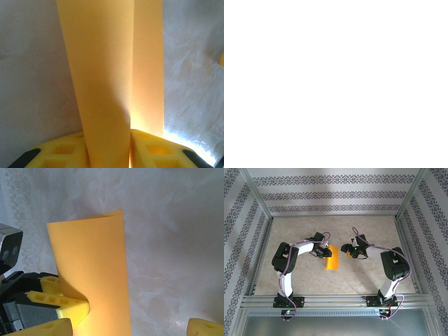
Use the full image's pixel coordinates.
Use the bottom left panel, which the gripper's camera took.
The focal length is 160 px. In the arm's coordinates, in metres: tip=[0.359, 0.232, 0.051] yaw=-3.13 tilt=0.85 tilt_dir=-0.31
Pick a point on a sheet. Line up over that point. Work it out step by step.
Sheet: pixel (94, 284)
Spot straight below the gripper: (168, 305)
Error right in the image ≈ -0.080 m
Error up in the image ≈ 0.000 m
Image right, in the arm's axes = (cos(yaw), sin(yaw)) = (cos(-3.13), sin(-3.13)) = (-1.000, -0.012)
Image up, in the arm's axes = (-sin(yaw), cos(yaw)) = (0.012, -1.000)
Move = error right * image right + error up * image up = -0.080 * (-1.000, -0.012) + 0.000 * (0.012, -1.000) = (0.080, 0.001) m
New position = tip + move = (0.359, 0.232) + (0.080, 0.001) = (0.439, 0.233) m
Length of the move = sqrt(0.080^2 + 0.001^2) = 0.080 m
Lined up already (within 0.02 m)? 0.080 >= 0.02, so no
